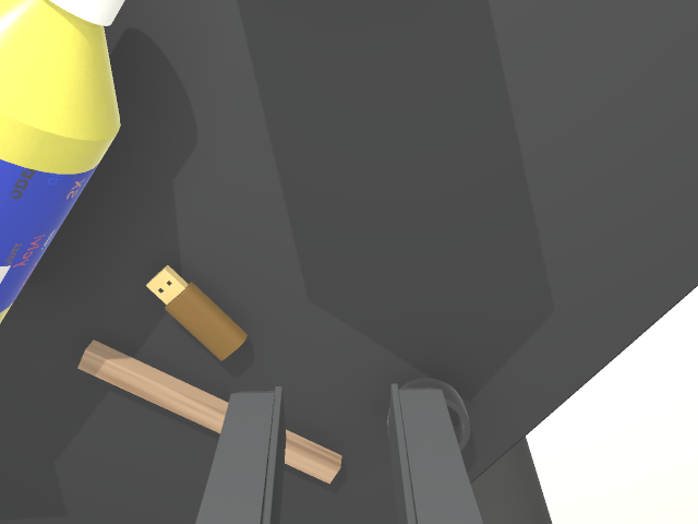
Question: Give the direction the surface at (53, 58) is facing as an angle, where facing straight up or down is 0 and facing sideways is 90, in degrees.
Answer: 49

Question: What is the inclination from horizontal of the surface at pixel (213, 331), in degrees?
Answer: 2

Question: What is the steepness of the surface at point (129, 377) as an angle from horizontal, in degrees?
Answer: 1

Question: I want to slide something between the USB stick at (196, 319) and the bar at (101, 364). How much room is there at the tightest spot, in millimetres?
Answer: 24

